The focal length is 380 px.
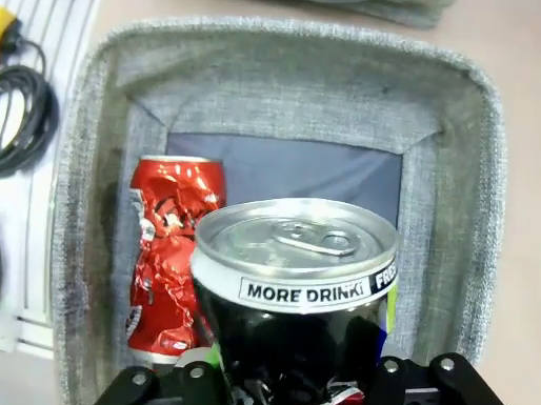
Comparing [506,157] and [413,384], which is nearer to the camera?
[413,384]

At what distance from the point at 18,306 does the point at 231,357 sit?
427 mm

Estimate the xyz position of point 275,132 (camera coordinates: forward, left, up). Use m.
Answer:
(0.249, -0.003, 0.047)

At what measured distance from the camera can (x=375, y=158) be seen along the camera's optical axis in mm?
248

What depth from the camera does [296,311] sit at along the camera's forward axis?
0.309 ft

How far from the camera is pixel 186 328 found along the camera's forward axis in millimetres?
205

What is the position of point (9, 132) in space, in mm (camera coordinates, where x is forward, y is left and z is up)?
(383, 317, 90)

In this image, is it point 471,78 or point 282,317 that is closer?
point 282,317

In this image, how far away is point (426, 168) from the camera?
0.791ft

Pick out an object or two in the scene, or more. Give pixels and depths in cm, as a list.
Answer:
- crushed red can (168, 254): 20.8 cm
- dark can (297, 311): 9.4 cm

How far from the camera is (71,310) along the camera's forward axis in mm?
175

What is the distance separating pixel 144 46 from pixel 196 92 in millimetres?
56

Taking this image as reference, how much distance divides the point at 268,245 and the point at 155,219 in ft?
0.377

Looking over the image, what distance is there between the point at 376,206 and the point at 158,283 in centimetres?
14.7

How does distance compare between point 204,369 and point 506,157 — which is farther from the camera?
point 506,157

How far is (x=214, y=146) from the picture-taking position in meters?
0.250

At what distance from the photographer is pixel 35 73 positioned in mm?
382

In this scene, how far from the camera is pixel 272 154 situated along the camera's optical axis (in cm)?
25.0
